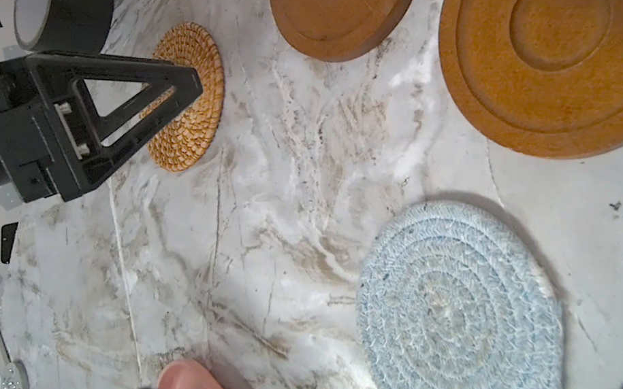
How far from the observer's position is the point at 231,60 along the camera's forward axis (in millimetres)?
334

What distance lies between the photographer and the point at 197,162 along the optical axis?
35.9cm

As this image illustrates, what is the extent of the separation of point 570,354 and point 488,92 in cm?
10.8

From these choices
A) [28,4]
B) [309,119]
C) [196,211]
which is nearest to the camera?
[309,119]

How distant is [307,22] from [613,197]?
0.614 ft

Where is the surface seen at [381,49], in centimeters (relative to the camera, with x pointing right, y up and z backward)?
(3.9, 7.5, -24.3)

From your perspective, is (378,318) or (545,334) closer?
(545,334)

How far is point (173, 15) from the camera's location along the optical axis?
0.386 meters

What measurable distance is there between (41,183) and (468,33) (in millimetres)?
223

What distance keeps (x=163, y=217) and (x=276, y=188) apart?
0.130 metres

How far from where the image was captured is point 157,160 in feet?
1.276

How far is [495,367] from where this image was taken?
19.5 centimetres

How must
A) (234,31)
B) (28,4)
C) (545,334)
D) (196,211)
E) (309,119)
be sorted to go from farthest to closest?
(28,4)
(196,211)
(234,31)
(309,119)
(545,334)

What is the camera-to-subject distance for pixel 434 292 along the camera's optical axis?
0.705 feet

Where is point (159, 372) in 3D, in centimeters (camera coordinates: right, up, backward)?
(-11.2, -12.5, -39.0)

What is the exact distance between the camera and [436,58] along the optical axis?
220 millimetres

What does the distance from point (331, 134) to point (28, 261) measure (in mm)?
459

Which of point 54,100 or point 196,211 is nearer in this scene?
point 54,100

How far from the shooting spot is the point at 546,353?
0.179m

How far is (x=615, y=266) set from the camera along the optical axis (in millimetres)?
166

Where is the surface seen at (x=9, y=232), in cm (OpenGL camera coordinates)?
(-38.5, -4.2, -68.1)

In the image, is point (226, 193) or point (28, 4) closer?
point (226, 193)

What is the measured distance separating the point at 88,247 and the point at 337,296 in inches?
12.13
